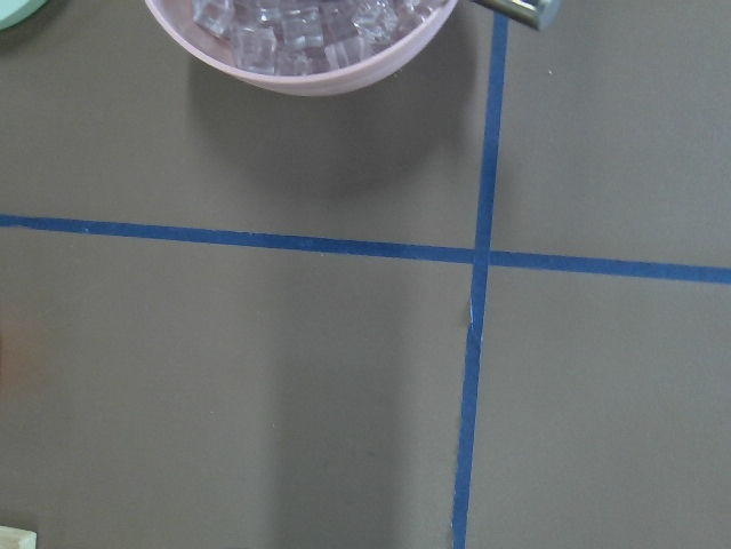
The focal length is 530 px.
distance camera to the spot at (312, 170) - 37 cm
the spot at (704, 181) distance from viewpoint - 34 cm
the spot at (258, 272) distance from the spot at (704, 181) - 30 cm
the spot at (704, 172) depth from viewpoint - 34 cm
